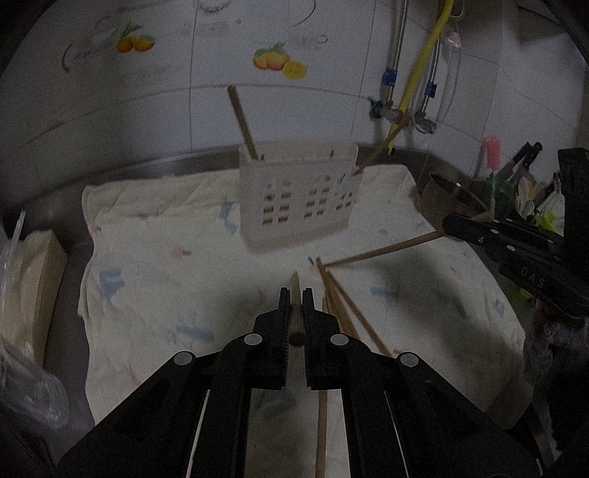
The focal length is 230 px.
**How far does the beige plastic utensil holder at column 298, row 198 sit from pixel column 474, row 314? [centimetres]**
roughly 34.7 cm

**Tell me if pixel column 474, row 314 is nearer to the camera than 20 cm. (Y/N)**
N

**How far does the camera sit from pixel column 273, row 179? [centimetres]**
I'd say 26.4 cm.

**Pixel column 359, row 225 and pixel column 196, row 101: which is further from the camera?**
That's pixel column 359, row 225.

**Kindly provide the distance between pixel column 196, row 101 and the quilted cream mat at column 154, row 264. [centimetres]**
Just about 26.0 cm.

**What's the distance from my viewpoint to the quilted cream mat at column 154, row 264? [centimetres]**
The depth is 27.9 cm.

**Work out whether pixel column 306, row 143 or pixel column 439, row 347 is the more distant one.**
It's pixel column 306, row 143.

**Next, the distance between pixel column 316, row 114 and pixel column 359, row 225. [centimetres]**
roughly 23.3 cm

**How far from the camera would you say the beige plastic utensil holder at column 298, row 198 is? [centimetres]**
Estimated at 30.1 cm.

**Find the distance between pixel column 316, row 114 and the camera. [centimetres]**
39.5 cm from the camera.

